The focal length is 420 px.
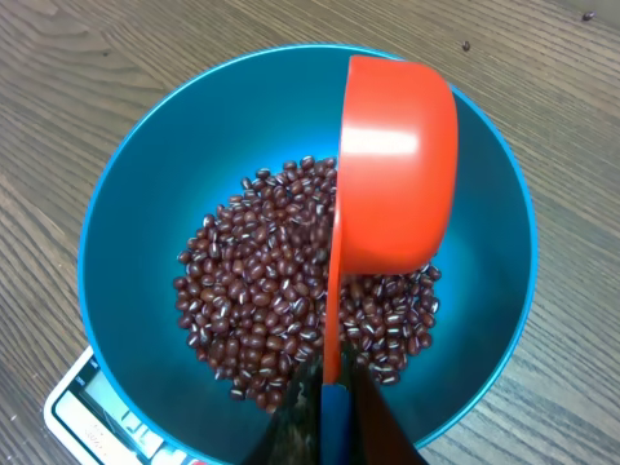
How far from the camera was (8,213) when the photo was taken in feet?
0.96

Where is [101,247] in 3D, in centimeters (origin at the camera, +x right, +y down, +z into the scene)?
(-8.0, 0.6, 16.8)

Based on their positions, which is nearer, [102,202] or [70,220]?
[102,202]

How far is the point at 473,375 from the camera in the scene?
139 millimetres

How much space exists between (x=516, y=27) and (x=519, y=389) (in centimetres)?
26.1

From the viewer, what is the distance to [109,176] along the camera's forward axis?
17.1 cm

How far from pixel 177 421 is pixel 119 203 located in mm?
89

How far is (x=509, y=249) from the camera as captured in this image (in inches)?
6.10

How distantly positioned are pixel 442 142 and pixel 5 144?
0.33m

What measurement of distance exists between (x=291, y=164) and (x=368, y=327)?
3.82 inches

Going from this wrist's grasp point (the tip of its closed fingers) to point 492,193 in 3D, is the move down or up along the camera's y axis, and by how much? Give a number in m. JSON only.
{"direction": "up", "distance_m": 0.050}

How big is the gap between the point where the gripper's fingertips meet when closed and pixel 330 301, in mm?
23

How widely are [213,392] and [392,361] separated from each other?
77 millimetres

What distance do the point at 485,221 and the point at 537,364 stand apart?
104mm

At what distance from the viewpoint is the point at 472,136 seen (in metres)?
0.17

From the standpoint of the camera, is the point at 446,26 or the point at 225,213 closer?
the point at 225,213

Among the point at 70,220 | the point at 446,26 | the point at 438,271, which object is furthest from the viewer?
the point at 446,26

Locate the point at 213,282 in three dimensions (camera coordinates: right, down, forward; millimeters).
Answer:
(-44, 23, 200)

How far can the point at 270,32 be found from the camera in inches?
12.92

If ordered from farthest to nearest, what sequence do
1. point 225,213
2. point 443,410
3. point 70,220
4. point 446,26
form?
point 446,26 → point 70,220 → point 225,213 → point 443,410

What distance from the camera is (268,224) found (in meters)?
0.21

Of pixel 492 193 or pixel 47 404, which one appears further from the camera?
pixel 47 404

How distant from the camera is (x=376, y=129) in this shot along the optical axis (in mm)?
96

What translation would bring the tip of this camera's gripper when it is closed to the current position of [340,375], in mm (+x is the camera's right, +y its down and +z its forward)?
(-2, -7, -14)

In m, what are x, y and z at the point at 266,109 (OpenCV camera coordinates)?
(-0.020, -0.060, 0.205)

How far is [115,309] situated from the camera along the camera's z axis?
16.5 centimetres

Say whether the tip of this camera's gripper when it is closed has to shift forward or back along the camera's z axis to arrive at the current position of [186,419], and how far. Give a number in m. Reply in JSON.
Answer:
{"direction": "forward", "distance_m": 0.055}
